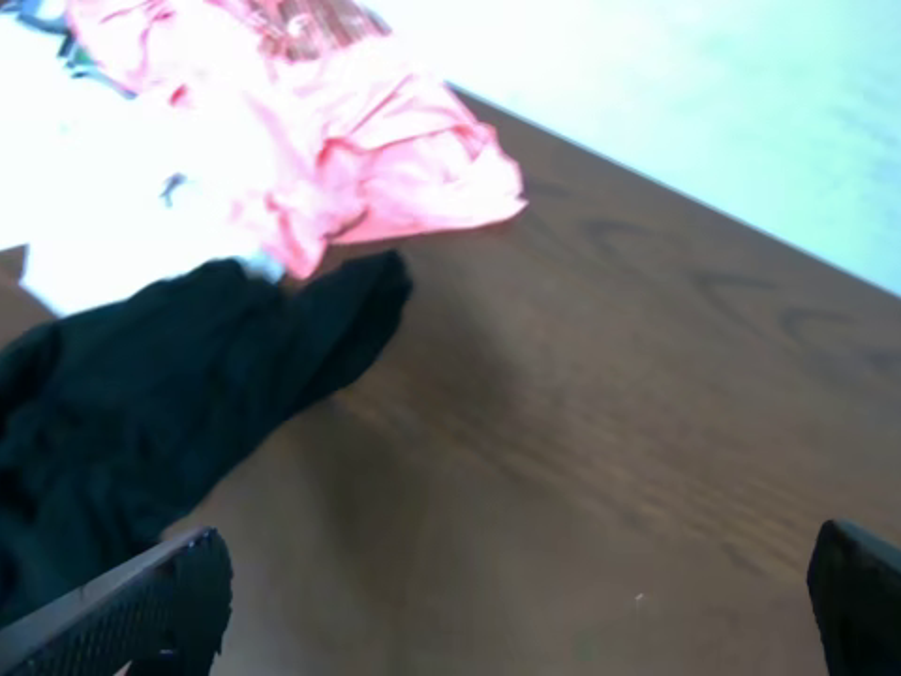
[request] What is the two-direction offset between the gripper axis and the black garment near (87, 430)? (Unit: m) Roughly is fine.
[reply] 0.20 meters left, then 0.10 meters down
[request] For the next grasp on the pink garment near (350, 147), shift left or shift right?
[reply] left
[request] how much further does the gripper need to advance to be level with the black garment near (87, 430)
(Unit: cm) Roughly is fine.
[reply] approximately 17 centimeters
